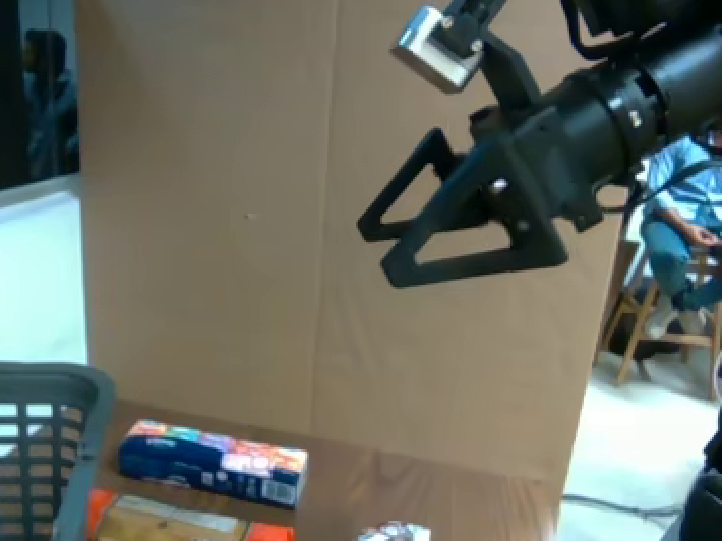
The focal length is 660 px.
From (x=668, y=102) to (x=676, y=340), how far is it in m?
3.642

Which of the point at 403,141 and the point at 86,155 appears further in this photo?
the point at 86,155

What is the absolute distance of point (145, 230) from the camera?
1047 millimetres

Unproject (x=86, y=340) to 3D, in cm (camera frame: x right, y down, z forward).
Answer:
(-48.9, 12.5, 112.6)

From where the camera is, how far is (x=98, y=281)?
1.087 metres

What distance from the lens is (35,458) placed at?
648 millimetres

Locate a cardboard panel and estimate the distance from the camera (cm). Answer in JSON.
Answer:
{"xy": [304, 186], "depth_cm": 98.3}

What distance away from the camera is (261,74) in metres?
0.946

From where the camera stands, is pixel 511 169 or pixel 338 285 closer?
pixel 511 169

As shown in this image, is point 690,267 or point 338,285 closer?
point 338,285

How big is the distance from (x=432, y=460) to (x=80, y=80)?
0.820m

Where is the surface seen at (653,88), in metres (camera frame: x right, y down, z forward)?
(0.153, -0.096, 0.370)

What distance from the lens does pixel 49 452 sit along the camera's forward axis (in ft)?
2.129

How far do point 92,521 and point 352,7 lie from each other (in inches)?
29.59

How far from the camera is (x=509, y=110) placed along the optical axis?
1.244 feet

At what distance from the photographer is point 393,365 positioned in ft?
3.415

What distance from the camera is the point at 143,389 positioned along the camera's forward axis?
113.1cm

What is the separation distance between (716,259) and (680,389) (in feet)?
2.587
